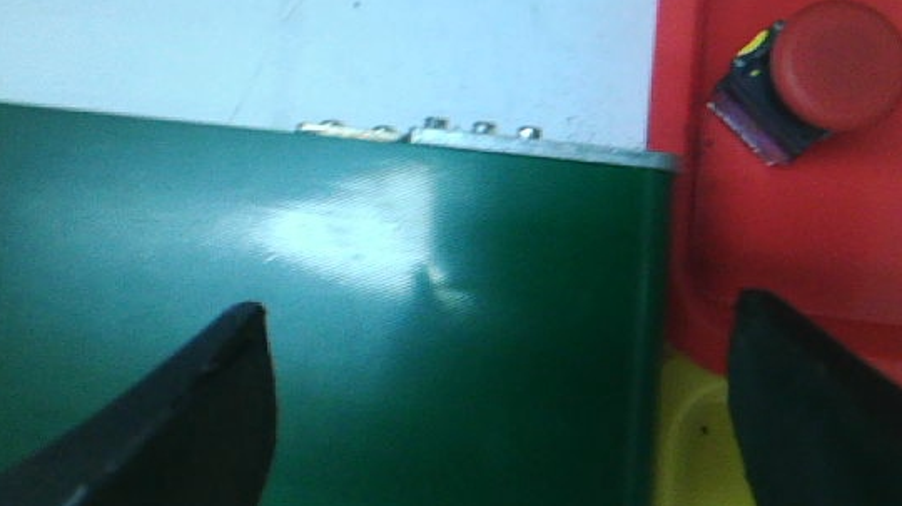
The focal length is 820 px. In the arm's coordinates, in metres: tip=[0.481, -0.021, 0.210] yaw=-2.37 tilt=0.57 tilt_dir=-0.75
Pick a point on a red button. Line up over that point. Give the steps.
Red button: at (839, 59)
Where the gripper would land: (529, 338)
Gap right in the image ~ 0.088 m
Gap up in the image ~ 0.075 m
Image right, in the arm's axes = (cos(yaw), sin(yaw)) = (cos(-2.37), sin(-2.37)) = (-0.717, -0.697)
Image up, in the arm's axes = (-sin(yaw), cos(yaw)) = (0.697, -0.717)
Move = gap right * image right + gap up * image up = 0.088 * (-0.717, -0.697) + 0.075 * (0.697, -0.717) = (-0.011, -0.115) m
Goal = tip + move = (0.481, -0.021) + (-0.011, -0.115) = (0.470, -0.136) m
Length of the move = sqrt((-0.011)**2 + (-0.115)**2) = 0.116 m
Lined up to begin with (within 0.02 m)? 0.116 >= 0.02, so no
